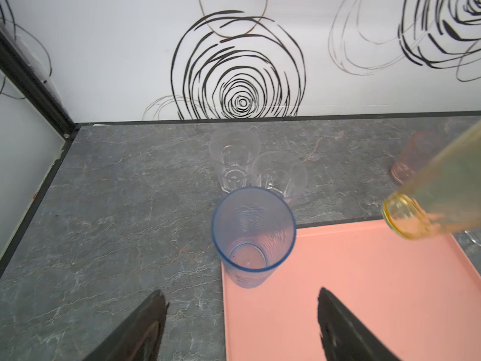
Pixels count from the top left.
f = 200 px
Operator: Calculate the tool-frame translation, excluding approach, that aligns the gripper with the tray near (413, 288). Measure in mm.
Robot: 257 right and 177 down
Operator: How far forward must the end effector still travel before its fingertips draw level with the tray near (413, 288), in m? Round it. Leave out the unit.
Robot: 0.14
